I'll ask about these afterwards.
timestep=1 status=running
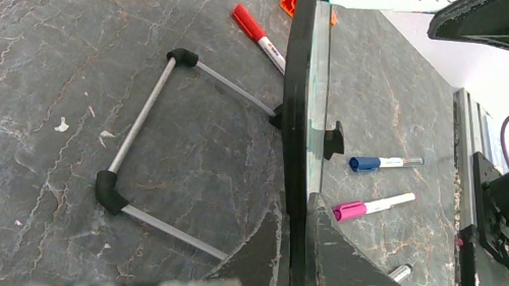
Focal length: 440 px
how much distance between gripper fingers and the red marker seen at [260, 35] 12.4 inches
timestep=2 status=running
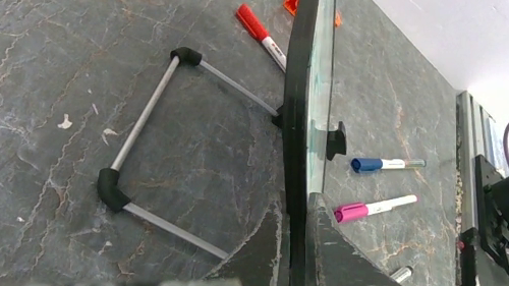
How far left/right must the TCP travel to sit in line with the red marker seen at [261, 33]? left: 1.6 inches
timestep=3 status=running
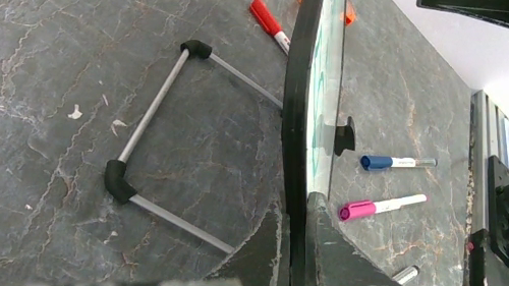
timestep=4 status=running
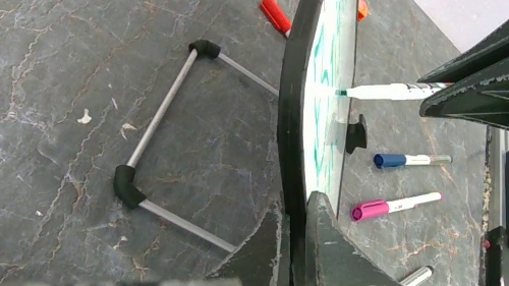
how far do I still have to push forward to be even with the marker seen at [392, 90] 4.5 inches
